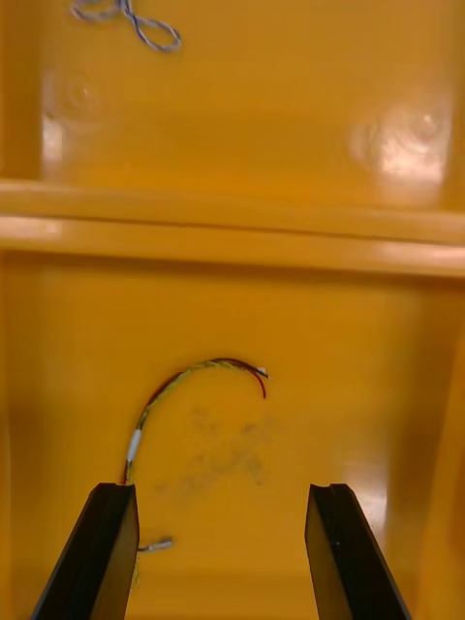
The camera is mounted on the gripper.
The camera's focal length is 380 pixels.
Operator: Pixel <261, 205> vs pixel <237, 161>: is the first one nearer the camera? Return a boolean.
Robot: true
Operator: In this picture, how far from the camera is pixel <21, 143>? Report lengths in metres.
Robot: 0.223 m
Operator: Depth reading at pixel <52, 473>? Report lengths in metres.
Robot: 0.257 m
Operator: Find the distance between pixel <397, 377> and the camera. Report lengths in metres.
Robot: 0.256 m
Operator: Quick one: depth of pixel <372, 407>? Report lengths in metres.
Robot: 0.259 m
